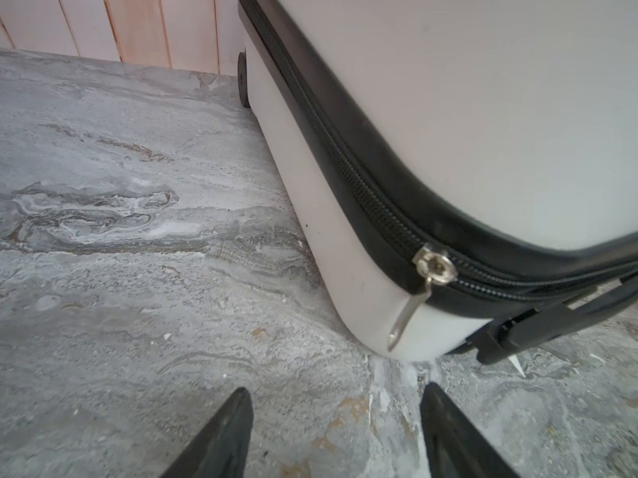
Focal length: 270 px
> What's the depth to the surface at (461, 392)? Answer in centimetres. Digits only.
16.7
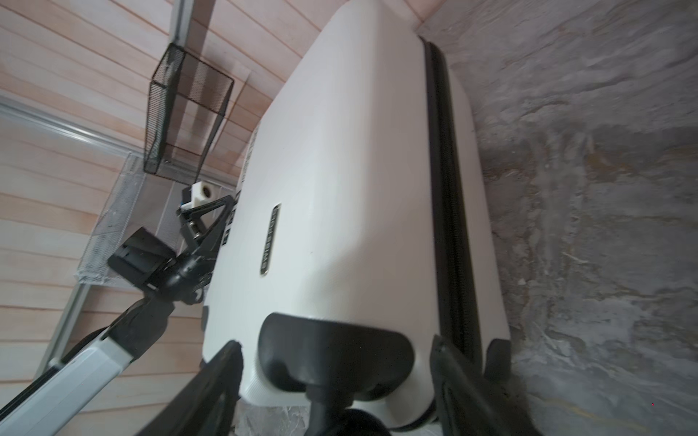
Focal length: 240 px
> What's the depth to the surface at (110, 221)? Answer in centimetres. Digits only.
61.4
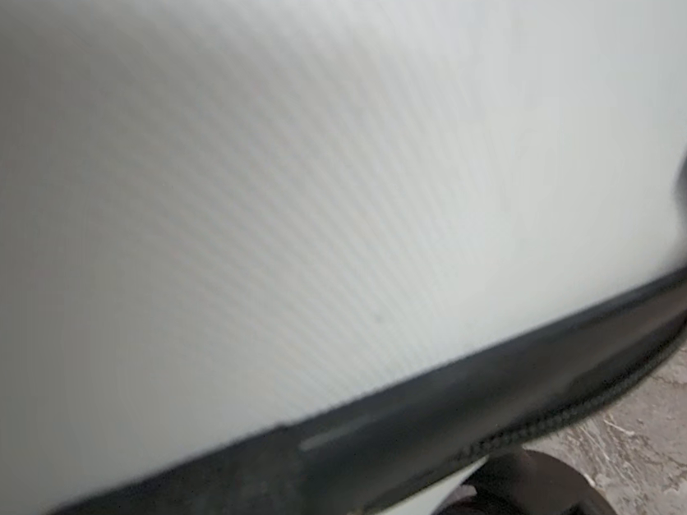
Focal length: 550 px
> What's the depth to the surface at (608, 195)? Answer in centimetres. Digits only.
8.0
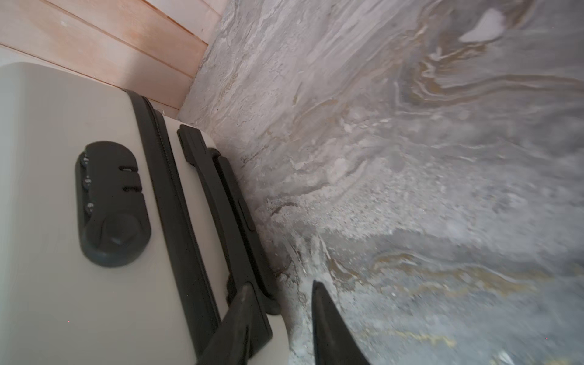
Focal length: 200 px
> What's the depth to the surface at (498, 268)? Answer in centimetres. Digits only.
12.4
